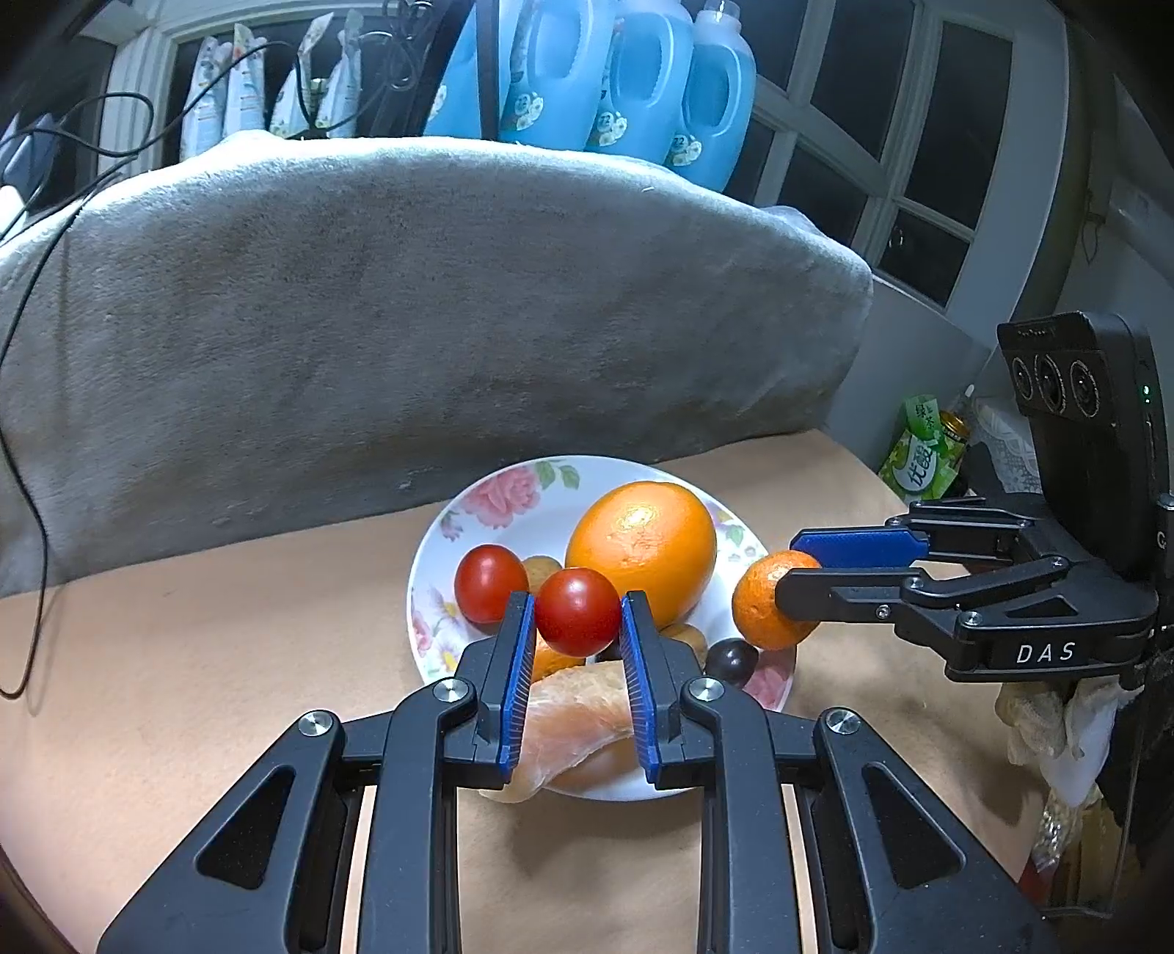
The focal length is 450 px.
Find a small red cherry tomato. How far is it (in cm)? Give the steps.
Location: (577, 610)
Endpoints: (578, 567), (578, 657)
Span in the image = 657 − 567 = 90 px
Actual span ≈ 2.4 cm
Distance = focal length × actual span / span in the image = 450 × 2.4 / 90 = 12.0 cm
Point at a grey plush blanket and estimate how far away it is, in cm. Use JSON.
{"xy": [412, 315], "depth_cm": 17.1}
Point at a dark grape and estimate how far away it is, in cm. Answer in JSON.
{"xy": [731, 660], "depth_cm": 17.4}
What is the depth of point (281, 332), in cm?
14.4
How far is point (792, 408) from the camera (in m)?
0.358
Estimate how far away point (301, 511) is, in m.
0.208
